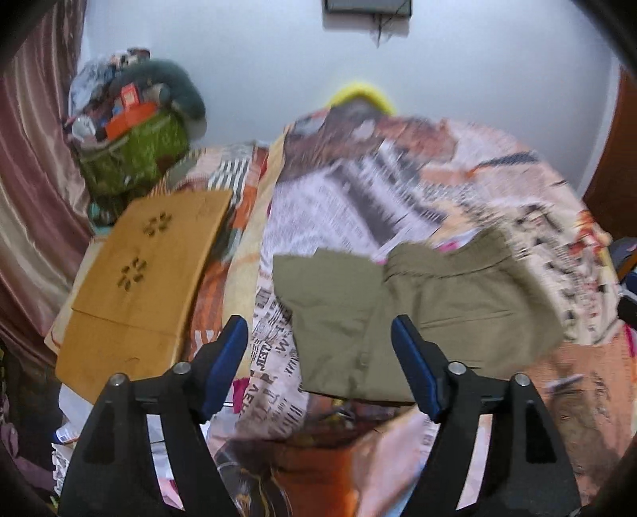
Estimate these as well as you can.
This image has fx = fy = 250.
Depth estimate for the wooden lap table at pixel x=139, y=278, please. (in centimetres) A rough figure will do.
35
Depth estimate for the printed bedspread at pixel x=398, y=191, please. (in centimetres) A rough figure will do.
43
Depth estimate for the point at x=280, y=302, please. (in centimetres) A rough figure will do.
27
Depth estimate for the olive green pants at pixel x=402, y=302, please. (in centimetres) A rough figure will do.
25
Depth estimate for the point at x=253, y=417, please. (in centimetres) A rough figure will do.
18
Depth estimate for the point at x=132, y=193, please. (in centimetres) A rough figure will do.
100
Compare the depth of the point at x=132, y=329 and the point at x=124, y=372; which is closer to the camera?
point at x=124, y=372
